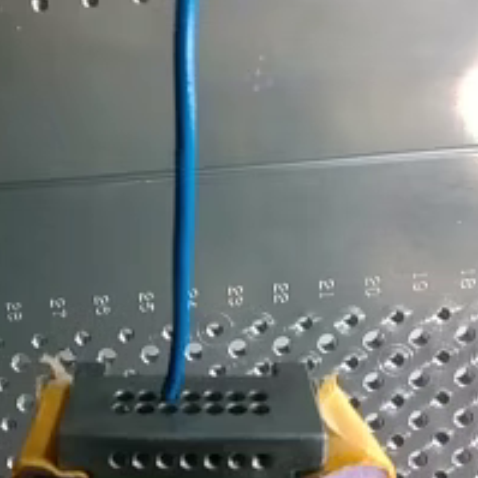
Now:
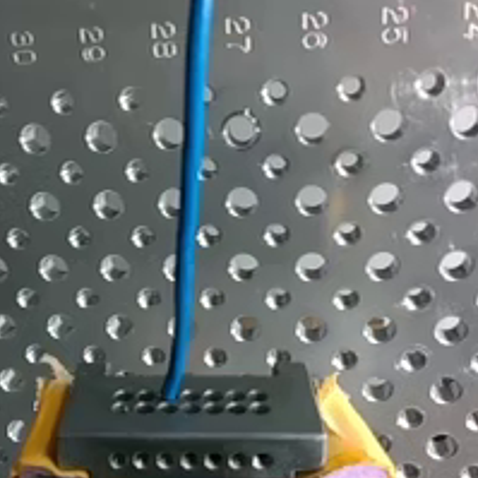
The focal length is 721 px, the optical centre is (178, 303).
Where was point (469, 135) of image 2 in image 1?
[196, 358]
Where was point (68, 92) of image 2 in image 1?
out of view
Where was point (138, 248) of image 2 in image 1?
[5, 430]
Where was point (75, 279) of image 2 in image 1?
out of view
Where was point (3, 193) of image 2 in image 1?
out of view
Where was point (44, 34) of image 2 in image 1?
out of view
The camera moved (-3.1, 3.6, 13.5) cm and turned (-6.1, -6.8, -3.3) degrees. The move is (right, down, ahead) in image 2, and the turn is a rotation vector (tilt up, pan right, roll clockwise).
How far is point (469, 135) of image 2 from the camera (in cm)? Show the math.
Match in image 1: (196, 358)
Lens distortion: small
Without the rotation = (196, 358) rotated by (6.1, 6.8, 3.3) degrees = (281, 285)
Parallax in x = 281 - 469 = -188 px
Pixels from centre = 281 - 178 = 103 px
Depth = (focal length * move right - pixels from centre * move ahead) / parallax = (721 * (-3.1) - 103 * 13.5) / (-188) = (-2235.1 - 1390.5) / (-188) = -3625.6 / (-188) = 19.3 cm
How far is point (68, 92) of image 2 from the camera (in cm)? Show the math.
Match in image 1: out of view, so can't triangulate
Depth by eye: about 20.6 cm
